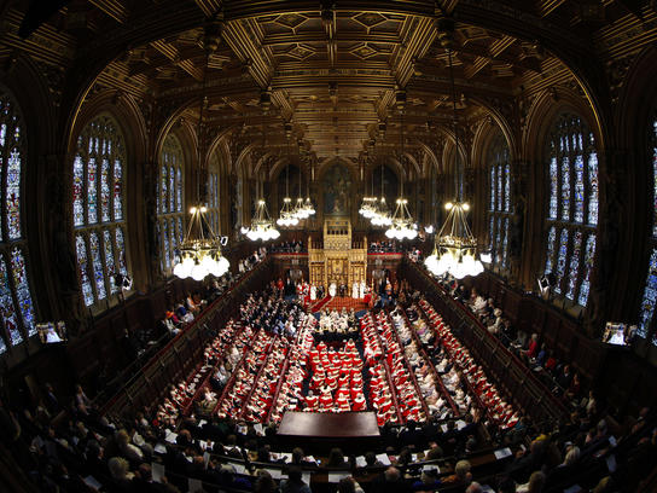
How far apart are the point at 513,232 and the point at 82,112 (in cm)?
1274

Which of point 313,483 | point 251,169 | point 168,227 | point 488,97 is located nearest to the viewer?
point 313,483

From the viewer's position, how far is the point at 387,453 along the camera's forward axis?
28.1ft

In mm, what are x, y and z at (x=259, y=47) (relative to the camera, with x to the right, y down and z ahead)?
(-1583, -4552, 9822)

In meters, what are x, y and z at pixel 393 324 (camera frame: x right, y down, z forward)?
(2.99, 3.59, 19.52)

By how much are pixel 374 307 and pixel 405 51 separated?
15642 mm

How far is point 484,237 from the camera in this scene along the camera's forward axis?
59.1ft

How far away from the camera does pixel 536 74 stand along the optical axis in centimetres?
1103

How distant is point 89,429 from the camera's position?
8.08m

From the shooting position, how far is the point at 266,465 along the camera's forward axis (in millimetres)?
7444

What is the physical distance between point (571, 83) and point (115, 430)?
12.4 m

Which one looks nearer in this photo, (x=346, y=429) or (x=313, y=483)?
(x=313, y=483)

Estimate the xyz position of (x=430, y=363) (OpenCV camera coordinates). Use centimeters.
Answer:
(346, 395, 1427)

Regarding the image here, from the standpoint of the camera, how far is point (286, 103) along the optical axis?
15.1 m

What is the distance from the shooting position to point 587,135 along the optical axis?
11066mm

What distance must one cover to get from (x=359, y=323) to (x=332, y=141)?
11.5 meters

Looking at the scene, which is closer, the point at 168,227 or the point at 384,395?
the point at 384,395

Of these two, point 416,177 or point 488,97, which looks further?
point 416,177

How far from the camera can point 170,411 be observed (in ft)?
36.5

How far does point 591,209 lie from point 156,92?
1317cm

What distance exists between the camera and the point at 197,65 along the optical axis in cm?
1152

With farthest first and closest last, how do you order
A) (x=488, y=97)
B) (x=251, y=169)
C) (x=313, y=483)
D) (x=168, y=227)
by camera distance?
(x=251, y=169), (x=168, y=227), (x=488, y=97), (x=313, y=483)

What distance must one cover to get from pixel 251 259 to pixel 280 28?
18.0 m
